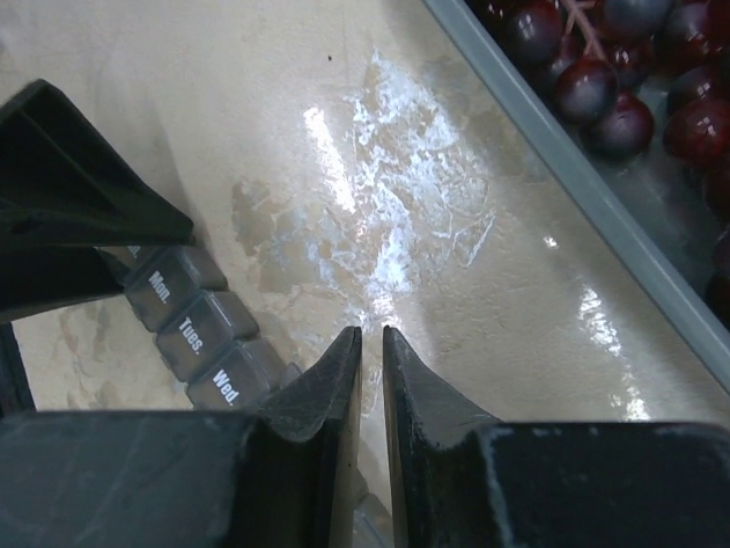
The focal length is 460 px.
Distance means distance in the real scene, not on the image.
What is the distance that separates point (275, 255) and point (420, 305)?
0.241 feet

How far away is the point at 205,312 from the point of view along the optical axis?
0.20m

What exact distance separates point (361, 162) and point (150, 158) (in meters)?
0.12

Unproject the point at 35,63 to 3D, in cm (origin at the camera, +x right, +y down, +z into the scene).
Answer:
(-19.7, -12.6, 27.5)

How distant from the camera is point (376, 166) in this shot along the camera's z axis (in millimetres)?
200

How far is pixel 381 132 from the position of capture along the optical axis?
20.0 cm

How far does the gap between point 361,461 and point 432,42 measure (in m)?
0.18

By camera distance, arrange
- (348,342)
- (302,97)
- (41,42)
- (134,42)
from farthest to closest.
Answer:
1. (41,42)
2. (134,42)
3. (302,97)
4. (348,342)

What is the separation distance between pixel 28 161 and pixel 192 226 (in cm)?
6.9

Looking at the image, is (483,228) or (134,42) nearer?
(483,228)

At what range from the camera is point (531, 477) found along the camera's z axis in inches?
1.22

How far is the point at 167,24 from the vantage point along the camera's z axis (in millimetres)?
241

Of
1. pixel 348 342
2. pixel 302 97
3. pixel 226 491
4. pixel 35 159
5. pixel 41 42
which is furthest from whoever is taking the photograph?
pixel 41 42

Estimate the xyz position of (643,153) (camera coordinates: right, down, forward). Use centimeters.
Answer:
(10.0, -4.3, 16.1)

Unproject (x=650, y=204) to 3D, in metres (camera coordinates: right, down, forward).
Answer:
(0.103, -0.025, 0.161)

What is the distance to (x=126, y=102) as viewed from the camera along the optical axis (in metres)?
0.25

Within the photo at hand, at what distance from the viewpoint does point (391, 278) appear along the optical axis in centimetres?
19.7

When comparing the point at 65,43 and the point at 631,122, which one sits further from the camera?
the point at 65,43

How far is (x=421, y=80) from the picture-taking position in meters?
0.19

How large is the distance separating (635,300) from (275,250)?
0.15m

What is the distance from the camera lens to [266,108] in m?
0.22

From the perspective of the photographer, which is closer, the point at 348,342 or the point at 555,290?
the point at 348,342

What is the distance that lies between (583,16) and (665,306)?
0.10m
